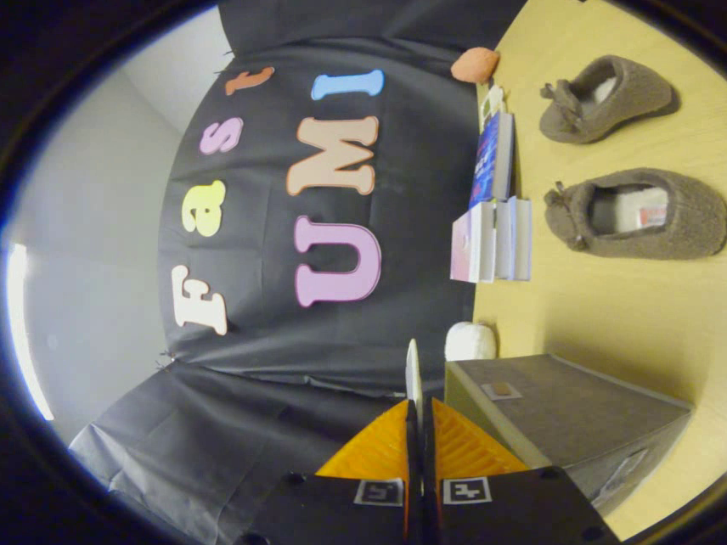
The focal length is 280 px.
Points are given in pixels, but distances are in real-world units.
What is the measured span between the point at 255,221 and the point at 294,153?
309 mm

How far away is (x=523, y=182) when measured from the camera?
0.46 metres

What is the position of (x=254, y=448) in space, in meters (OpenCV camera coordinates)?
(-0.341, 0.533, 0.581)

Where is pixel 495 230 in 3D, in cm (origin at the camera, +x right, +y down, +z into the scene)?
(23.5, -9.3, 46.0)

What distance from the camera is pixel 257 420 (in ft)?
2.30

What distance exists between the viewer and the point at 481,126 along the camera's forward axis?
718 millimetres

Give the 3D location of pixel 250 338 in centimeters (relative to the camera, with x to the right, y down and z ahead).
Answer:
(-43.3, 26.4, 95.5)

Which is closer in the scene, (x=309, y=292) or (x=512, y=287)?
(x=512, y=287)

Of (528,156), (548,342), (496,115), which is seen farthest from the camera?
(496,115)

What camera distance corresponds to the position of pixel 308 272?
0.92 meters

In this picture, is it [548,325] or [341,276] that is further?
[341,276]

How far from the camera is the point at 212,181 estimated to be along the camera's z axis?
0.94 m

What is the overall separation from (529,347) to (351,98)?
1108 mm

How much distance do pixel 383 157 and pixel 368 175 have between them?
0.301ft

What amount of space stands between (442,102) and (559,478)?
1.18 meters

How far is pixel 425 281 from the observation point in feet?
2.93

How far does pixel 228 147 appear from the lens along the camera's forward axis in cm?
92.5

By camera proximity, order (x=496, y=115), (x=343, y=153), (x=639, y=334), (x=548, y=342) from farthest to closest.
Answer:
(x=343, y=153) > (x=496, y=115) > (x=548, y=342) > (x=639, y=334)

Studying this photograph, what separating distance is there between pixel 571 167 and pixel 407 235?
61.7cm

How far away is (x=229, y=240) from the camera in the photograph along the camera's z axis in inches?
37.04

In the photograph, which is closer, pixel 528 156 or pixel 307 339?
pixel 528 156

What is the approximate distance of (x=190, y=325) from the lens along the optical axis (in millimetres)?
977

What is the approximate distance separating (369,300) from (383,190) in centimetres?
42.1
